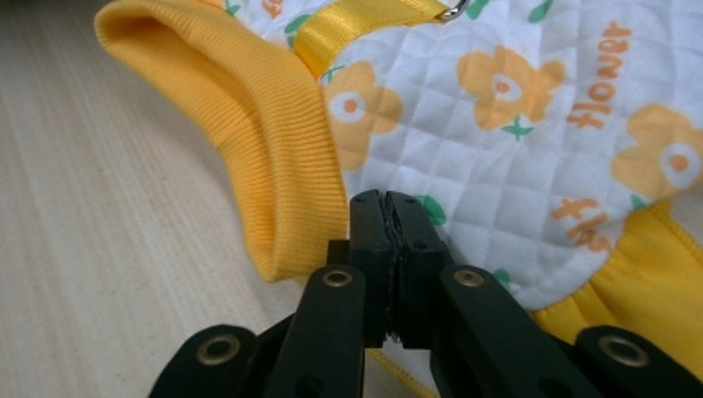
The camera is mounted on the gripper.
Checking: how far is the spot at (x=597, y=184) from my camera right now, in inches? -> I'd estimate 3.9 in.
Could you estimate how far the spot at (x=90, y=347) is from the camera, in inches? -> The camera is 4.5 in from the spot at (x=90, y=347).
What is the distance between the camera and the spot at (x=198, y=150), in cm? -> Maybe 14.0 cm.
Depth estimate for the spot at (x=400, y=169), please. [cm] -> About 10.8 cm.
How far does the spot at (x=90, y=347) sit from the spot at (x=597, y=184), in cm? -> They're about 16.2 cm apart.
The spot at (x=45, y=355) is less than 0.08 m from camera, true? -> no
